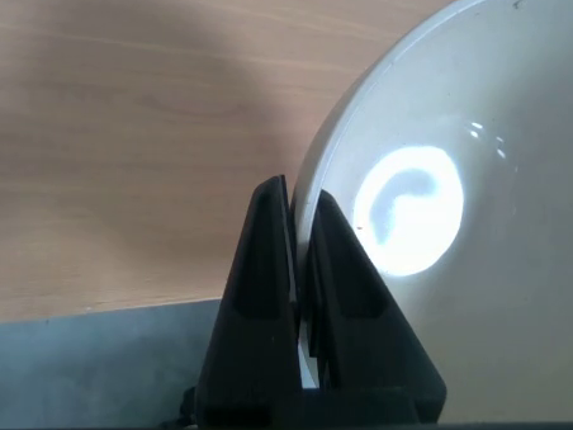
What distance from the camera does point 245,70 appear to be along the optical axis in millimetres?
263

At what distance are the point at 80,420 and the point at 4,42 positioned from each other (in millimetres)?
859

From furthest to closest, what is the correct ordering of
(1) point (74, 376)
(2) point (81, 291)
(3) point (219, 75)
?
1. (1) point (74, 376)
2. (3) point (219, 75)
3. (2) point (81, 291)

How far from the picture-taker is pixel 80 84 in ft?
0.712

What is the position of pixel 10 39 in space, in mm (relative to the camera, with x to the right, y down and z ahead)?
(-143, -91, 205)

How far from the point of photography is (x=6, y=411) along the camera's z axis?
2.540 feet

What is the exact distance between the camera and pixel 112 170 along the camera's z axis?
0.217 metres

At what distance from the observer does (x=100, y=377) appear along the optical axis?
2.809 ft

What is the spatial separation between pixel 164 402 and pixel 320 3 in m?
0.883

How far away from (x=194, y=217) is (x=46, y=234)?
2.97 inches

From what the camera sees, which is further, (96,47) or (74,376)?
(74,376)

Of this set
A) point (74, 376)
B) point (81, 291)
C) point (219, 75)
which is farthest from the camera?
point (74, 376)

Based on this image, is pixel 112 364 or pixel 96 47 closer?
pixel 96 47

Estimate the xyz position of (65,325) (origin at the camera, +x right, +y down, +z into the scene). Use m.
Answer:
(-0.468, 0.233, 0.845)

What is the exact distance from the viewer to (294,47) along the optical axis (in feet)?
0.923

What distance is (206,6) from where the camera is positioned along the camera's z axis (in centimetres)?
25.6

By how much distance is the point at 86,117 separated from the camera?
0.707 ft

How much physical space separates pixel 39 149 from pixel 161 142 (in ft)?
0.203

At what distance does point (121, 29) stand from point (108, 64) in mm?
23

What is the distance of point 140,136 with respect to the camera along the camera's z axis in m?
0.227

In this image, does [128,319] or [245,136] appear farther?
[128,319]

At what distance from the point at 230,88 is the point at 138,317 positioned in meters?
0.789

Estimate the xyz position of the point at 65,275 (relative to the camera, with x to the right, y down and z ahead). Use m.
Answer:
(-0.109, 0.030, 0.198)
